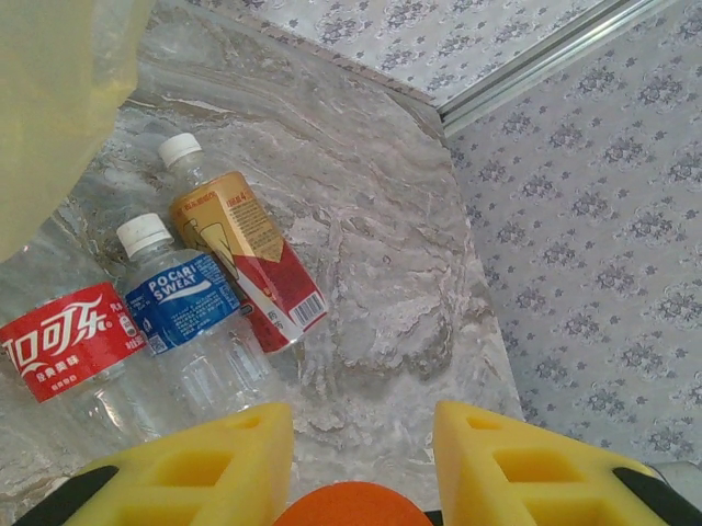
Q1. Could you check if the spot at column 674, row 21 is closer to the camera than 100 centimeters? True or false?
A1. true

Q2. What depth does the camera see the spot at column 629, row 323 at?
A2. 61 centimeters

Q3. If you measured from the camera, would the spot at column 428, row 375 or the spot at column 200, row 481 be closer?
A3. the spot at column 200, row 481

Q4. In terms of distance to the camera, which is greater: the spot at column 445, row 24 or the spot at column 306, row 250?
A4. the spot at column 445, row 24

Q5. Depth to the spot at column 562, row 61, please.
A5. 66 centimeters

